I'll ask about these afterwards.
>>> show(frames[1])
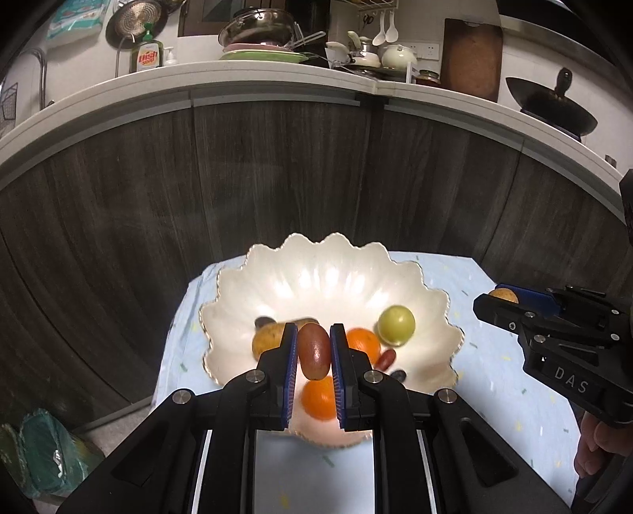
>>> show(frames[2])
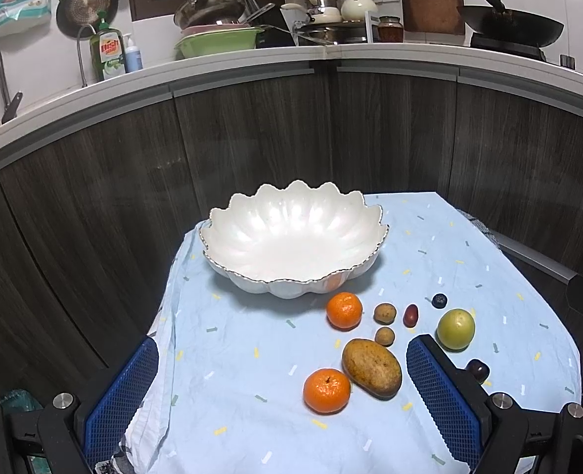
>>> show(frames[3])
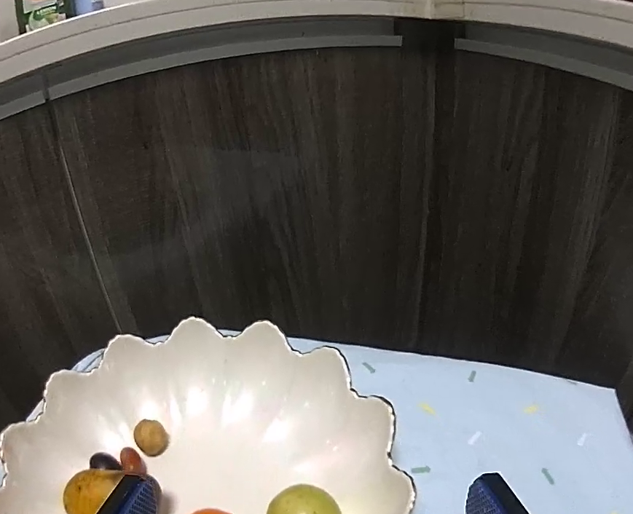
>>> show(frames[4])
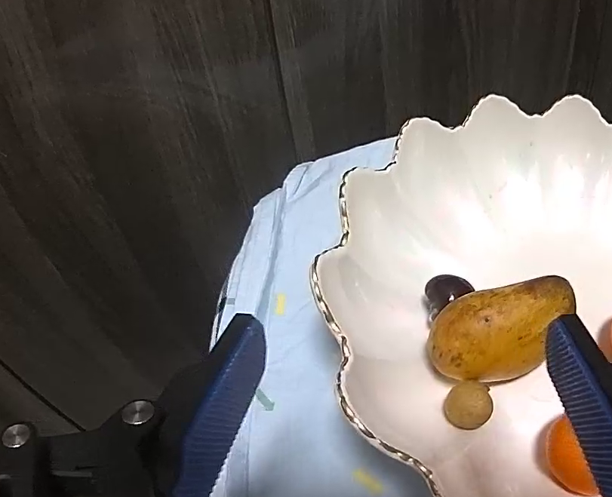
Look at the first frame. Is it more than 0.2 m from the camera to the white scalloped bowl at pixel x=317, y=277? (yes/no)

yes

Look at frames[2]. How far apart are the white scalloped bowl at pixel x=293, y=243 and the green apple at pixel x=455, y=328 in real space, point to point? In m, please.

0.300 m

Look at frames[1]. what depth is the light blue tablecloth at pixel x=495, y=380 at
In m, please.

0.235 m

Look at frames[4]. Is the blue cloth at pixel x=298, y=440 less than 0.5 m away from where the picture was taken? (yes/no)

yes

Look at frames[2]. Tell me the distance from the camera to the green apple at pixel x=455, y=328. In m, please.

0.295 m

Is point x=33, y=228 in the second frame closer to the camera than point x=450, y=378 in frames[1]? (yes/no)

no

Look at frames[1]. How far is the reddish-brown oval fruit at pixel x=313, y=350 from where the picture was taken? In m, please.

0.112 m

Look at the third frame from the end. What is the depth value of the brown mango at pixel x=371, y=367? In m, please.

0.276 m

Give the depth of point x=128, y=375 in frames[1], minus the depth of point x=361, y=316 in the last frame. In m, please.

0.219 m

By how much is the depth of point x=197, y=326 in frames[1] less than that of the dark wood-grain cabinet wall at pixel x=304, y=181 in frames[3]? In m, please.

0.250 m

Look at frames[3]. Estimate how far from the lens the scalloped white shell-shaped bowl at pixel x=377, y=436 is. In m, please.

0.264 m

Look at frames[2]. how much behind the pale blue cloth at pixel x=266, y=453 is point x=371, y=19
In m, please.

0.680 m

